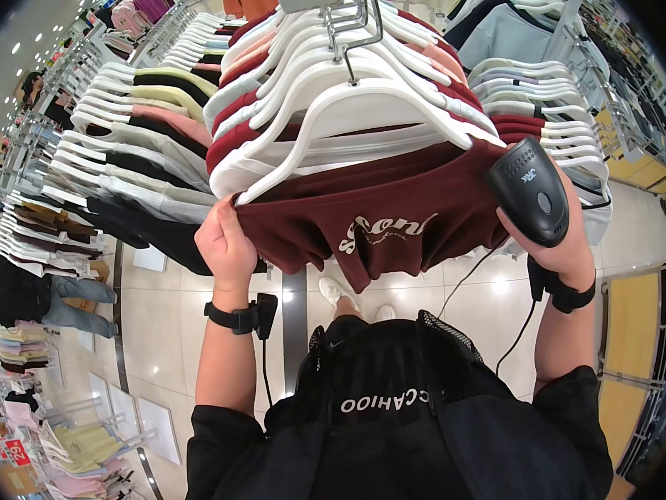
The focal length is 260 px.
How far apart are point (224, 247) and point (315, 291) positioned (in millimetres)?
1139

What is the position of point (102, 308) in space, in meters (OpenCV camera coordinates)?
(-1.956, 0.488, 1.476)

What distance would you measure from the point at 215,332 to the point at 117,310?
2.011 meters

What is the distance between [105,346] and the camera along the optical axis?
142.1 cm

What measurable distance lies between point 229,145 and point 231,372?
0.967 feet

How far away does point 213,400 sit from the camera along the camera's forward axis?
0.288m

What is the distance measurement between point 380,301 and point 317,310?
34.6 cm

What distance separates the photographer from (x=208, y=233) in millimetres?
275

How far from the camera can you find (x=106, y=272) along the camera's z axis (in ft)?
4.984

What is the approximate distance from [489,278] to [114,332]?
2649 mm

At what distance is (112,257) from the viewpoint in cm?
157.0

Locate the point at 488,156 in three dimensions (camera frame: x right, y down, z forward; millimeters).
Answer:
(134, -81, 180)

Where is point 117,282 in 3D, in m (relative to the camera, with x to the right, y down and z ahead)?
(-1.752, 0.256, 1.526)

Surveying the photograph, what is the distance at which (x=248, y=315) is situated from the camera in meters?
0.339

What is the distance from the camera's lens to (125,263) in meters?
1.540

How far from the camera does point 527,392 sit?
272mm

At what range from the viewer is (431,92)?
20.5cm

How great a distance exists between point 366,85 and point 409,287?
1317mm
